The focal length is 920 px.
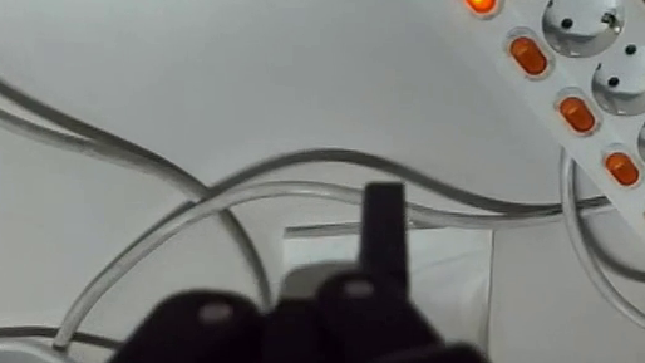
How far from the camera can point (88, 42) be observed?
1.571 feet

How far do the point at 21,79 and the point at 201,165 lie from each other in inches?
4.07

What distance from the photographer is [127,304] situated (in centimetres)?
57.6

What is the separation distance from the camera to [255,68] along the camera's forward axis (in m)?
0.487

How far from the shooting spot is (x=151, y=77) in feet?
1.607

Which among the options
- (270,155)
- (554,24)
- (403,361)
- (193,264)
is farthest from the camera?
(193,264)

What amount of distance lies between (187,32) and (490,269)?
23.1 cm

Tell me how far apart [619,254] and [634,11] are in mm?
181

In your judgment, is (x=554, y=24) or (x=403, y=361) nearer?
(x=403, y=361)

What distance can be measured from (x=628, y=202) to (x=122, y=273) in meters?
0.293

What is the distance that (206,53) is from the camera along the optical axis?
483 millimetres

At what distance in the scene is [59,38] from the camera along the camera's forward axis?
0.478 meters

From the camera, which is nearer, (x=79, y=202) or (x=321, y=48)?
(x=321, y=48)

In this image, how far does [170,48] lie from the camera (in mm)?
481

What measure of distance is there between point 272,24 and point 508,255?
0.667ft

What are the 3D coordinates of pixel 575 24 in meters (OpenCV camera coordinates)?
(0.125, -0.077, 0.443)

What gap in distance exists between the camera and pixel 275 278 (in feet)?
1.840

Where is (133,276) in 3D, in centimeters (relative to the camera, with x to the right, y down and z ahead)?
(-11.2, 5.7, 56.4)

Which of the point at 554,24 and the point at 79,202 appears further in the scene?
the point at 79,202

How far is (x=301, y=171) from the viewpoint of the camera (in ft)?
1.707

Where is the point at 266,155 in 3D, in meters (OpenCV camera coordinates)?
(-0.031, -0.015, 0.516)

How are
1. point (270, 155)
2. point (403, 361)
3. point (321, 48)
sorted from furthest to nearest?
1. point (270, 155)
2. point (321, 48)
3. point (403, 361)

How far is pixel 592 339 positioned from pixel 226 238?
246 millimetres
